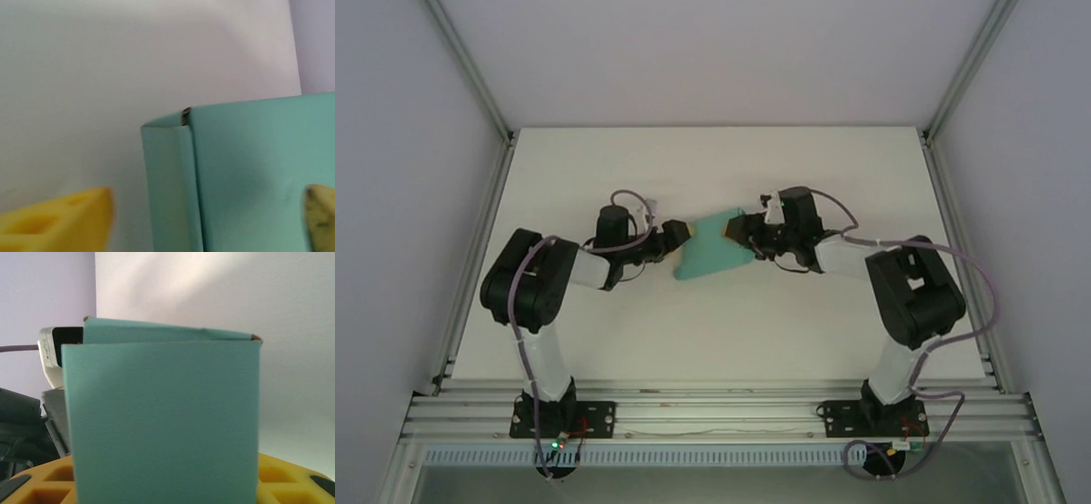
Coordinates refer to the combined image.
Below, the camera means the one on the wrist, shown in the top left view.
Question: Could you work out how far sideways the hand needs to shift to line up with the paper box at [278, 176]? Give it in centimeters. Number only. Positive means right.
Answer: 2.7

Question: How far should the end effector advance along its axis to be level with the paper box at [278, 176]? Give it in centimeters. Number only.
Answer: 0.8

